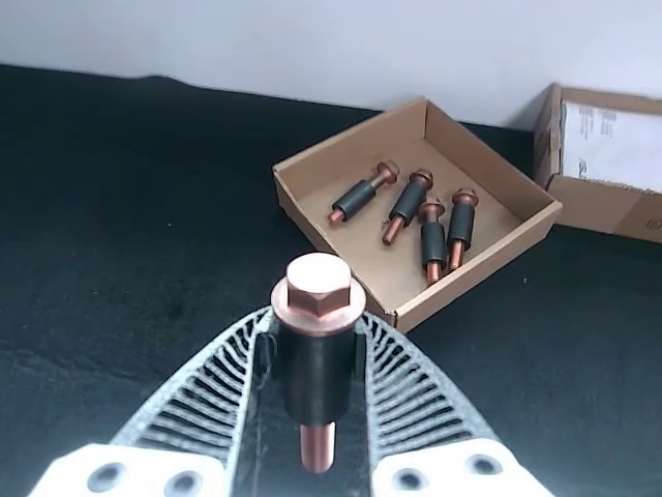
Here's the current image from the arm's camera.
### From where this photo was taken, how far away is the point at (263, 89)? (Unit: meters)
Approximately 0.472 m.

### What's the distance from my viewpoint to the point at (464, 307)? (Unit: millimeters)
Somewhere near 332 mm.

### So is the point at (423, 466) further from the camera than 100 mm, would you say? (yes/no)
no

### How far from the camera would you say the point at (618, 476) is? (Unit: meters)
About 0.271 m.

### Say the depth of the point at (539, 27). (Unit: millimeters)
The depth is 364 mm.

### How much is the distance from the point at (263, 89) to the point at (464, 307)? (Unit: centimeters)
Close to 29.1 cm.

